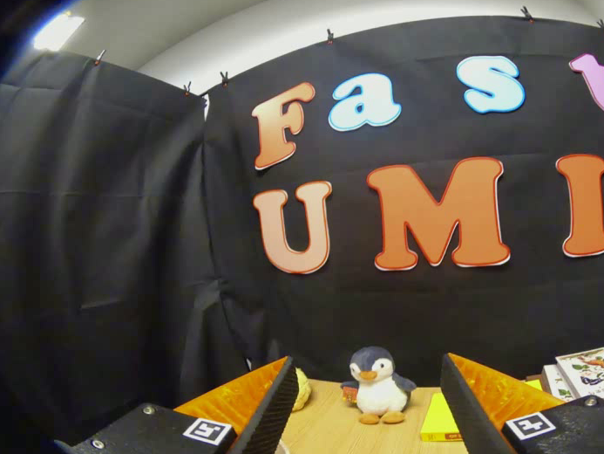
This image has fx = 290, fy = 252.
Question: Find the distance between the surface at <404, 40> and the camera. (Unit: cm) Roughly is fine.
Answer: Somewhere near 74 centimetres.

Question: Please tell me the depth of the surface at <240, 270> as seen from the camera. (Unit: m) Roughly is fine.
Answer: The camera is 1.10 metres from the surface at <240, 270>.

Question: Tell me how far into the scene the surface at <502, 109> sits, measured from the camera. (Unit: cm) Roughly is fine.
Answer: Roughly 58 centimetres from the viewpoint.

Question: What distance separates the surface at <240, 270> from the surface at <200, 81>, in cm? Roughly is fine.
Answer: It comes to 120 centimetres.

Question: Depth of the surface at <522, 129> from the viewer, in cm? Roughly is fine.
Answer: That's 55 centimetres.

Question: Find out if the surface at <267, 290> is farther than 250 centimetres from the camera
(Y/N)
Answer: N

